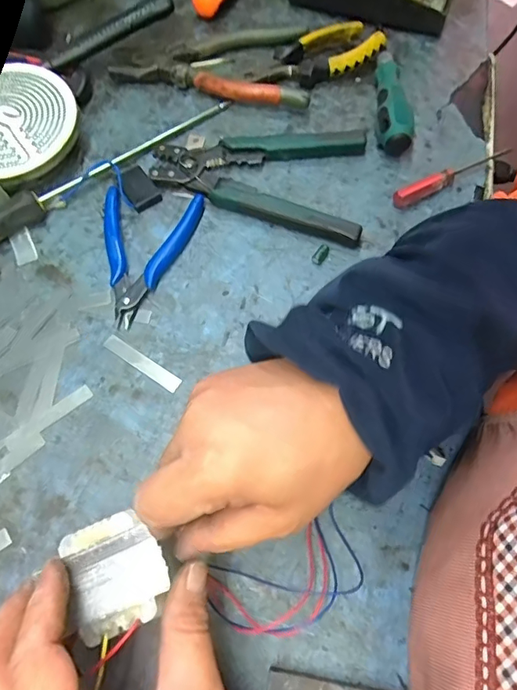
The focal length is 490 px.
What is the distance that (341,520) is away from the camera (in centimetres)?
31.9

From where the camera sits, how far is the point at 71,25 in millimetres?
501

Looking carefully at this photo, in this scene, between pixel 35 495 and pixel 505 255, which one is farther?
pixel 35 495

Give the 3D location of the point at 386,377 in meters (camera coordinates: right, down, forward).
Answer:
(0.061, 0.015, 0.233)

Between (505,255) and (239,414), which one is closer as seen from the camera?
(239,414)

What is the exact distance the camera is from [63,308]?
1.245 feet

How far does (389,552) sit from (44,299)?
0.309 metres

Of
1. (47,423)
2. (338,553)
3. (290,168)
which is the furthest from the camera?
(290,168)

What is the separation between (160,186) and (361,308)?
9.40 inches

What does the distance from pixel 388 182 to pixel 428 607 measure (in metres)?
0.328

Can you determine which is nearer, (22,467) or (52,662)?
(52,662)

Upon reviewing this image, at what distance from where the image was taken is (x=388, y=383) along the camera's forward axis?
0.232 meters

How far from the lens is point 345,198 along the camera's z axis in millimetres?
419

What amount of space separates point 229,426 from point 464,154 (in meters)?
0.355

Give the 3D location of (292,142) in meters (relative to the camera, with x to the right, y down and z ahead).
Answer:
(0.029, -0.175, 0.423)

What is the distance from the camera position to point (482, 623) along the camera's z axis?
21.6 cm

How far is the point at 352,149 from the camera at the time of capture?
1.413 feet

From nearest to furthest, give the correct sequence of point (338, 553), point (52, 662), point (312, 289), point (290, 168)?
point (52, 662), point (338, 553), point (312, 289), point (290, 168)

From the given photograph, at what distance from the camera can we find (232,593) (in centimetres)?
30.4

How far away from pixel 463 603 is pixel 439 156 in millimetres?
360

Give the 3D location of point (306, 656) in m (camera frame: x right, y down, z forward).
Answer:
(0.029, 0.185, 0.291)

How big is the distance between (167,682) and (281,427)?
0.406 feet

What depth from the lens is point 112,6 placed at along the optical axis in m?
0.521
